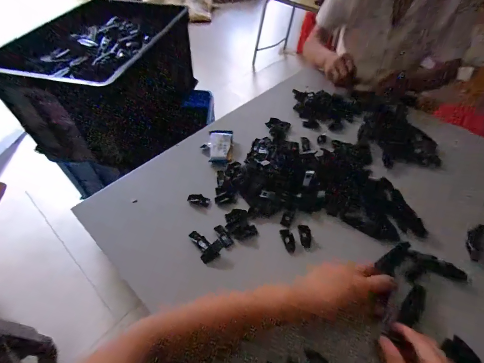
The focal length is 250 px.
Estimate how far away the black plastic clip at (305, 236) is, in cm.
42.3
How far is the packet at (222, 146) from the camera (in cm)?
53.4
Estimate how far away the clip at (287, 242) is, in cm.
42.0
